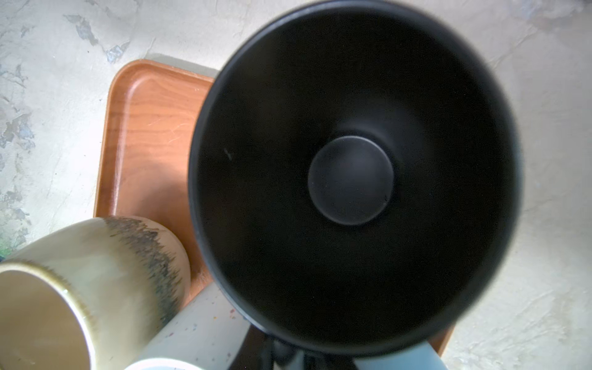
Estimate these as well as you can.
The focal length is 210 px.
Measured from the camera, the closer of the surface at column 526, row 32 and the surface at column 248, row 295 is the surface at column 248, row 295.
The actual distance between the surface at column 248, row 295 and the surface at column 125, row 41 is close to 23.1 cm.
The distance separating the surface at column 534, row 141 and the surface at column 92, row 349 is roughly 28.3 cm.
